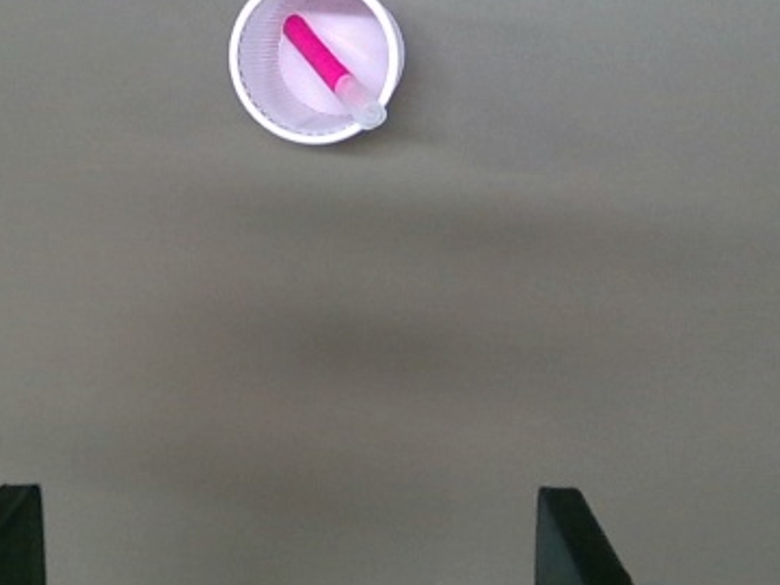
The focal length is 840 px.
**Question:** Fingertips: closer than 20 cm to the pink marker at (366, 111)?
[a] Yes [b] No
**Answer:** [b]

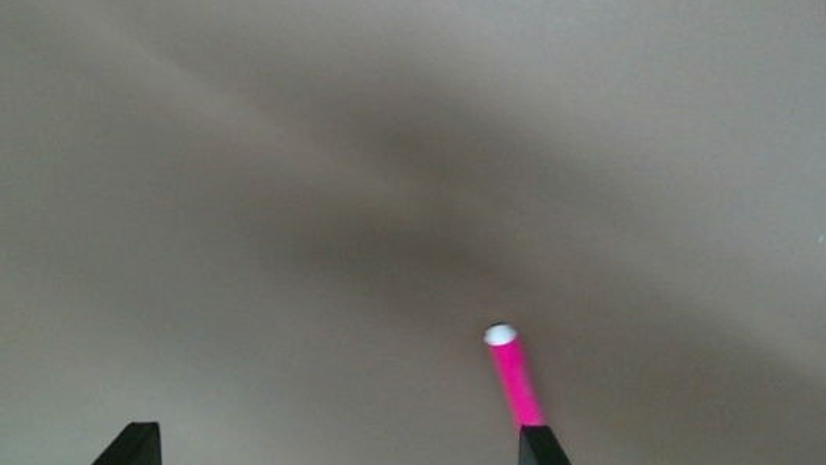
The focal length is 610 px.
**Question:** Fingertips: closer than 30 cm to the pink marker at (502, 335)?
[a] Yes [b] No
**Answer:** [a]

